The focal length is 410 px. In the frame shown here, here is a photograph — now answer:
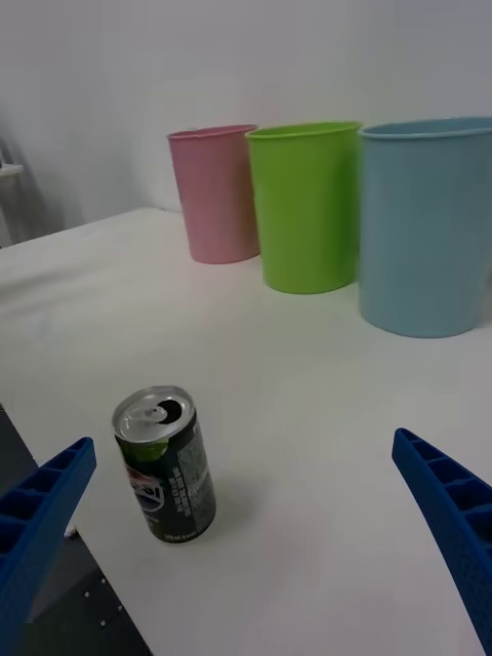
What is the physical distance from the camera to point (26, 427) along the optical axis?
40.8cm

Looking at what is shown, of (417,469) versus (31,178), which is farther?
(31,178)

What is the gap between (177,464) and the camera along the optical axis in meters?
0.245

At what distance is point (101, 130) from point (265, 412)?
1.173 m

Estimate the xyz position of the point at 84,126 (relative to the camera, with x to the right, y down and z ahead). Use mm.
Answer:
(-511, -666, 1298)

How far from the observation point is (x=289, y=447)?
35.1 centimetres

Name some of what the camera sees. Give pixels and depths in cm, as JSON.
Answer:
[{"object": "can", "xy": [163, 462], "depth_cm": 24.1}]

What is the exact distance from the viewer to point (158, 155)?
1064 millimetres

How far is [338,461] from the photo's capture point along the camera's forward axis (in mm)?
332

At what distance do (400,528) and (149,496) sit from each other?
6.81 inches

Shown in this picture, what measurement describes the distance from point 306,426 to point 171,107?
870 mm

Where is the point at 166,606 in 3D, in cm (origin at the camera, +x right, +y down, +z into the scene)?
(-4.7, 17.1, 24.8)

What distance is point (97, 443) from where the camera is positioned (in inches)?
14.89

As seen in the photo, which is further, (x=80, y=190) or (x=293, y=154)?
(x=80, y=190)

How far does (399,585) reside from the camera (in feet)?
0.801

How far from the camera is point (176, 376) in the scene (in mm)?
461

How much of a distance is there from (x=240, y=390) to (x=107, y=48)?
1052 mm

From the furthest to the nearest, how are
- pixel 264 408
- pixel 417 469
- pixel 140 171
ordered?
pixel 140 171 > pixel 264 408 > pixel 417 469
